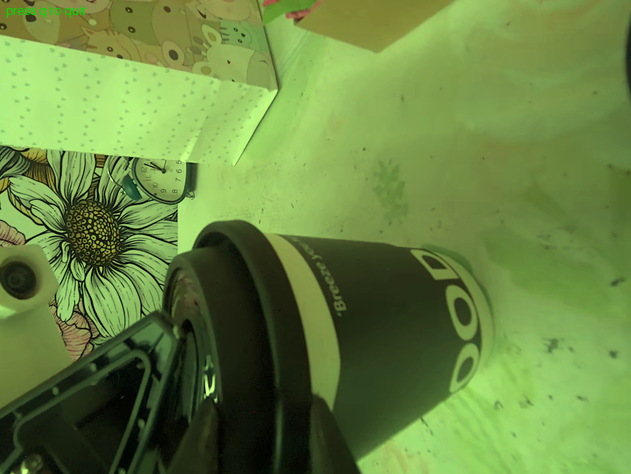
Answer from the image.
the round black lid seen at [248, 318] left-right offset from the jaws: left 0.5 centimeters
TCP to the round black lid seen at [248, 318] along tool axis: 1.3 centimeters
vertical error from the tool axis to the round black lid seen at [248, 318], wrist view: up 1.8 centimeters
